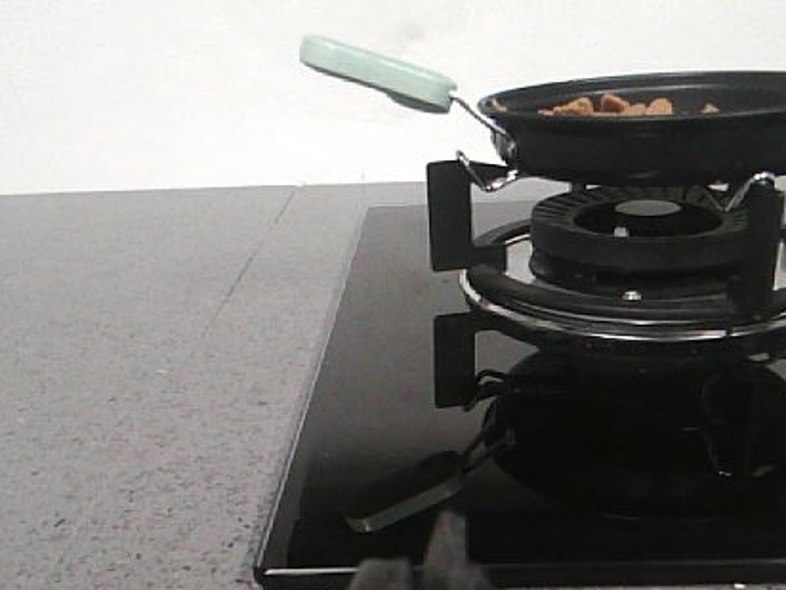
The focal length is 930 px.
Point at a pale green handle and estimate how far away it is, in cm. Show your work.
Pixel: (411, 84)
Edges: (300, 47), (452, 98)
Apparent span = √((452 − 300)² + (98 − 47)²) = 160 px
True span ≈ 6.4 cm
Distance from the camera = focal length × true span / apparent span = 930 × 6.4 / 160 = 37.2 cm
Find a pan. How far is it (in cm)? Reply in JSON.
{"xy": [779, 123], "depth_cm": 34.5}
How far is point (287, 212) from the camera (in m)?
0.63
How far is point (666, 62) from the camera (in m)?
0.67
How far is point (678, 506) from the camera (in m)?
0.27
